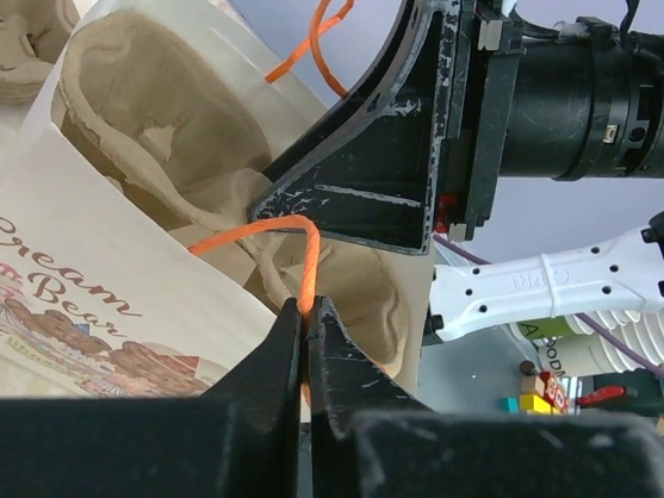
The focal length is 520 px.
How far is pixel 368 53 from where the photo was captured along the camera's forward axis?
70.2cm

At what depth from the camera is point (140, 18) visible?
0.221m

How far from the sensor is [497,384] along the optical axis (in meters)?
0.816

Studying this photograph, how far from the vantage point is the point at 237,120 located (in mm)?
264

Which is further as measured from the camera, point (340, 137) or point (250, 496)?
point (340, 137)

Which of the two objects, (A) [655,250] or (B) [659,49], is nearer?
(B) [659,49]

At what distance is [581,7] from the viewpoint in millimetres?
578

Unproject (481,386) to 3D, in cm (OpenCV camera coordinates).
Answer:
(22.2, 20.6, 78.3)

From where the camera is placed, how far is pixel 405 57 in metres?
0.178

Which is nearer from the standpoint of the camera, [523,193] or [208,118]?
[208,118]

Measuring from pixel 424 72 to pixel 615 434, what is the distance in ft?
0.555

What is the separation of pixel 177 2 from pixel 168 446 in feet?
0.803

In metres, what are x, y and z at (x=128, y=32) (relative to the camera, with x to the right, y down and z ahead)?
(-0.090, -0.095, 0.221)

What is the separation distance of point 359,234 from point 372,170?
2.9 cm

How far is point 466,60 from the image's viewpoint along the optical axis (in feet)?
0.578

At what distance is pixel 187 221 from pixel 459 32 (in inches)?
5.15

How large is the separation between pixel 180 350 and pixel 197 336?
0.021 meters

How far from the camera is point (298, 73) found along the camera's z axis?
714 mm

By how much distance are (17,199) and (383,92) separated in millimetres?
149

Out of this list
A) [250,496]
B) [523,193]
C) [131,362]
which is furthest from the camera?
[523,193]

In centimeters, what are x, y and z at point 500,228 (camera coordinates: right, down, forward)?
(26.3, -3.3, 82.3)

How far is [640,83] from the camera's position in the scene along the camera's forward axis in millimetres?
192

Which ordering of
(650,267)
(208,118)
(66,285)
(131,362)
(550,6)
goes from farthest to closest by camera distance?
(550,6), (650,267), (131,362), (208,118), (66,285)
